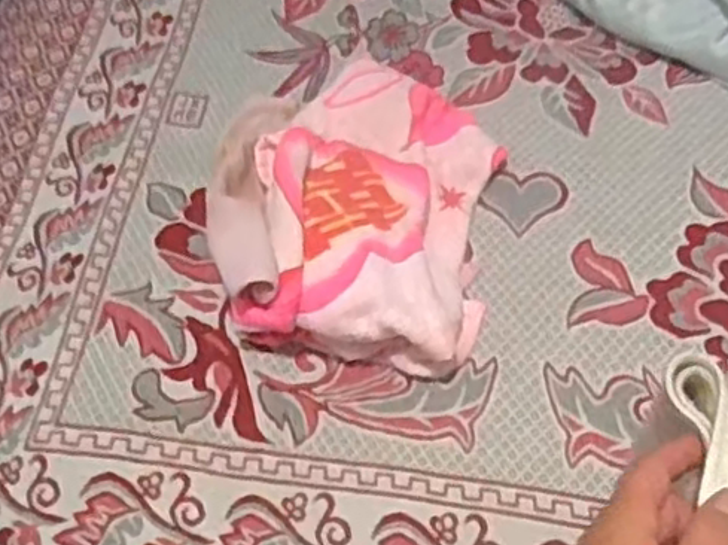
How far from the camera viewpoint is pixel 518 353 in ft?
2.24

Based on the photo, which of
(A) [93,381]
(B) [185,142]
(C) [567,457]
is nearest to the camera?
(C) [567,457]

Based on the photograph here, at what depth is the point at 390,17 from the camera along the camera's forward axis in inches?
36.63

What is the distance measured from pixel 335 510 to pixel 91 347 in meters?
0.24

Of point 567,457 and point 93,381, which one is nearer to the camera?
point 567,457

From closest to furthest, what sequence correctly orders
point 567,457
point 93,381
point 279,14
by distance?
point 567,457 → point 93,381 → point 279,14

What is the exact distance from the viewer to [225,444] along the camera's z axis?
26.42 inches

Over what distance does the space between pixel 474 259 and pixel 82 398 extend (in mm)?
322

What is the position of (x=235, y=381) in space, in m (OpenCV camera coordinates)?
(-0.098, 0.084, 0.700)

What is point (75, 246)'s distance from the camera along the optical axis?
78.5 cm

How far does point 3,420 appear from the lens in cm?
69.4

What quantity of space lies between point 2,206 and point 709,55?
0.64 meters

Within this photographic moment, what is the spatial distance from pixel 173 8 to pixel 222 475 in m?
0.53

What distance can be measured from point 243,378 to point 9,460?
0.18 meters

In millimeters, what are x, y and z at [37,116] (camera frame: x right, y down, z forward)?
(-311, -149, 889)

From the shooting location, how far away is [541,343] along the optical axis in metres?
0.69

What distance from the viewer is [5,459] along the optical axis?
2.208 ft

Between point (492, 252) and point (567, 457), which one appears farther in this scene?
point (492, 252)

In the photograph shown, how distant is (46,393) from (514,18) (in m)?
0.56

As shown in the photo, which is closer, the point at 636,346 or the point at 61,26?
the point at 636,346

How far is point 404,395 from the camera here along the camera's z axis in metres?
0.67

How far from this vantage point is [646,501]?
374 mm

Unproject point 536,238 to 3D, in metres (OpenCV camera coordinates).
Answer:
(0.141, -0.027, 0.740)
